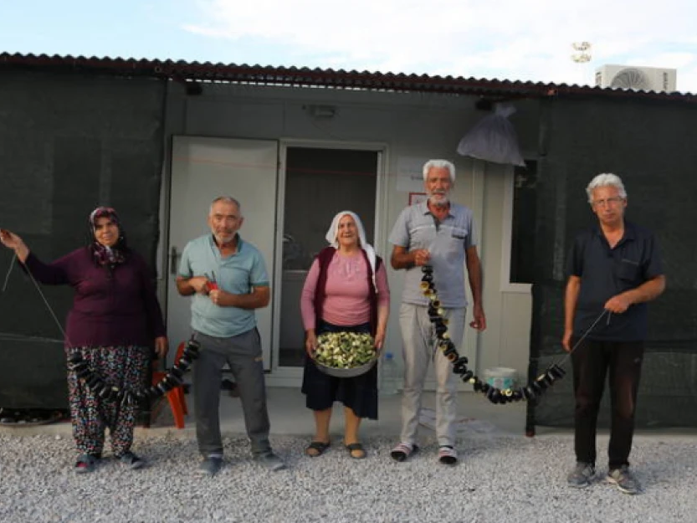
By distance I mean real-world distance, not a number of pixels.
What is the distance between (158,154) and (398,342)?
291 centimetres

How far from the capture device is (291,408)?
5.90m

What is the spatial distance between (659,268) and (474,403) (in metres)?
2.43

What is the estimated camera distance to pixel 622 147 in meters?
5.12

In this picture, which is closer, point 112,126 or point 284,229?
point 112,126

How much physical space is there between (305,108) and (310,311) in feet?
8.00

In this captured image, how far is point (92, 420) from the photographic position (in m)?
4.45

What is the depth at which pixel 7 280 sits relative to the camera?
15.7ft

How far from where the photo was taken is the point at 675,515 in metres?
4.12

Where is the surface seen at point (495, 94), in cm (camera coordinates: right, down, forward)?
(94, -107, 513)

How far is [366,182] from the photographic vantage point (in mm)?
7111

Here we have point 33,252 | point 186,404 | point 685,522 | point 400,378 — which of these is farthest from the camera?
point 400,378

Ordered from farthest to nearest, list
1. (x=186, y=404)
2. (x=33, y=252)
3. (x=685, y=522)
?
1. (x=186, y=404)
2. (x=33, y=252)
3. (x=685, y=522)

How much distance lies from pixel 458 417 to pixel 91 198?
299 centimetres

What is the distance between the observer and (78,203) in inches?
190

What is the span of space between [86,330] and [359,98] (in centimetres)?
317

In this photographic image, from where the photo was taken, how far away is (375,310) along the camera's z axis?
15.6 ft

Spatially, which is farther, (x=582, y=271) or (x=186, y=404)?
(x=186, y=404)

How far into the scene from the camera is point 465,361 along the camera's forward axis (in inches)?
185

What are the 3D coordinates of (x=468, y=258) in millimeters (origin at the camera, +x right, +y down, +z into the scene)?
(724, -20, 4804)

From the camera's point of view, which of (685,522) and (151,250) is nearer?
(685,522)

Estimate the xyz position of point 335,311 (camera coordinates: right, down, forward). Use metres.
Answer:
(-0.08, 0.29, 4.66)

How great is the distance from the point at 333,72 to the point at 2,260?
2304 millimetres
